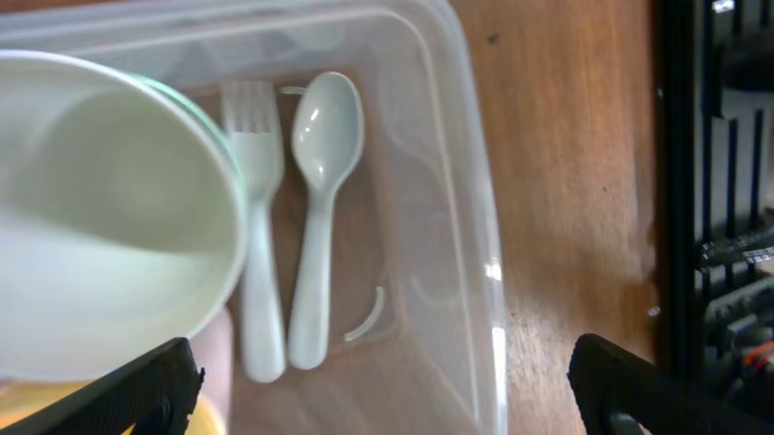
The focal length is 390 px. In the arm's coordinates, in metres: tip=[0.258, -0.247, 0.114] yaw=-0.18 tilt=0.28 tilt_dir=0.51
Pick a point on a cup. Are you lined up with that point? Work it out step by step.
Cup: pixel (125, 195)
Spot straight below the gripper: (337, 216)
Error right in the image ~ -0.095 m
Error up in the image ~ 0.019 m
Image right, in the arm's axes = (cos(yaw), sin(yaw)) = (cos(-0.18), sin(-0.18)) = (0.984, -0.179)
Image up, in the arm's axes = (-sin(yaw), cos(yaw)) = (0.179, 0.984)
Move = error right * image right + error up * image up = -0.095 * (0.984, -0.179) + 0.019 * (0.179, 0.984) = (-0.090, 0.036) m
Target = tip + move = (0.258, -0.247) + (-0.090, 0.036) = (0.168, -0.211) m
Length of the move = sqrt((-0.090)**2 + 0.036**2) = 0.097 m
Lined up (within 0.02 m)? 0.097 >= 0.02, so no
